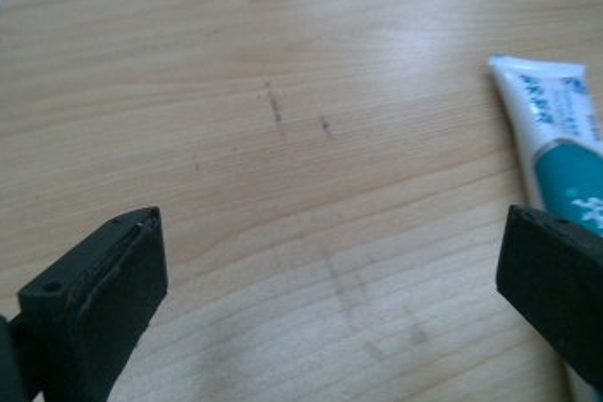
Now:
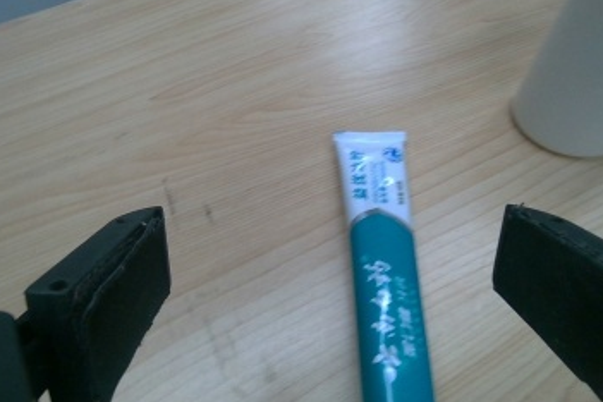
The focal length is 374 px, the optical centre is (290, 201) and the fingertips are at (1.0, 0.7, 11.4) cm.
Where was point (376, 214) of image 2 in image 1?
[571, 145]
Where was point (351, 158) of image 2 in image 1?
[523, 82]
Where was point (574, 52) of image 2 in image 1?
out of view
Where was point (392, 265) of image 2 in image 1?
out of view
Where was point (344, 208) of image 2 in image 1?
[515, 139]
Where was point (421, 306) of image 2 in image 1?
out of view
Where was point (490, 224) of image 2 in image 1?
out of view
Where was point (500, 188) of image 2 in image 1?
out of view
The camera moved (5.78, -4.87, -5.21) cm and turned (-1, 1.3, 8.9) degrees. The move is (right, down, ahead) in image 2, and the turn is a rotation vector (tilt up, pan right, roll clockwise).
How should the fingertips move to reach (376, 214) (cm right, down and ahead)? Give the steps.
Match in image 1: (571, 145)
Lens distortion: small
Corrected for the turn = (571, 145) rotated by (1, -1.3, -8.9) degrees = (547, 98)
Disparity in x = 547 - 376 = 171 px
Pixels from centre = 547 - 290 = 257 px
Depth = (focal length * move right - pixels from centre * move ahead) / disparity = (374 * 5.78 - 257 * (-5.21)) / 171 = (2161.72 - (-1338.97)) / 171 = 3500.69 / 171 = 20.5 cm
Right of the camera = (x - centre x) * depth / focal length = (376 - 290) * 20.5 / 374 = 4.7 cm
Down from the camera = (y - centre y) * depth / focal length = (214 - 201) * 20.5 / 374 = 0.7 cm
From the fingertips = (right, down, depth) - fingertips = (4.7, 0.7, 20.5) - (1.0, 0.7, 11.4) = (3.7, 0.0, 9.1) cm
Between the fingers? no
